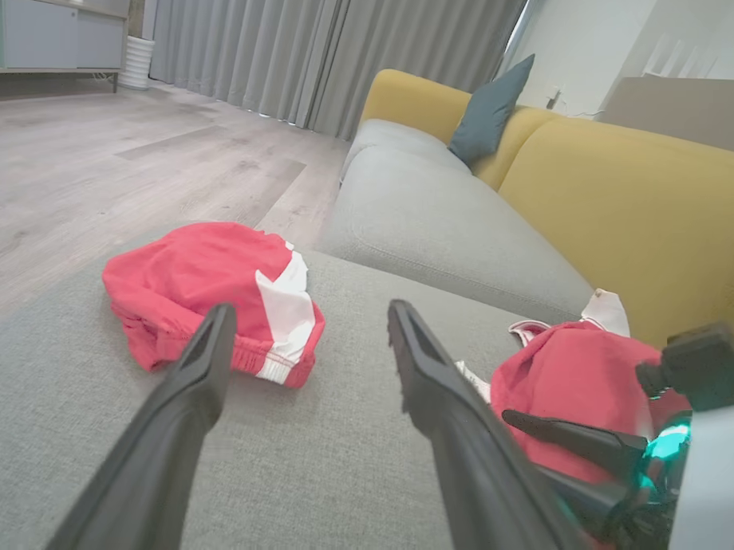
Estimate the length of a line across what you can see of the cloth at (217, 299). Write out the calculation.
Physical size ≈ 16.3 cm
Edge pixels: (105, 286), (320, 311)
Size in the image = √((320 - 105)² + (311 - 286)²) = 216 px
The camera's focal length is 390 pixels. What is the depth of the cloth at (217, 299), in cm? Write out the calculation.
Distance = focal length · physical size / size in the image = 390 · 16.3 / 216 = 29.4 cm
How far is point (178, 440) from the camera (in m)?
0.069
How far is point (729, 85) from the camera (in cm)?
102.0
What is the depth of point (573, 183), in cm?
108.5
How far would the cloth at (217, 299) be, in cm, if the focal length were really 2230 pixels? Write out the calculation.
Distance = focal length · physical size / size in the image = 2230 · 16.3 / 216 = 168.3 cm
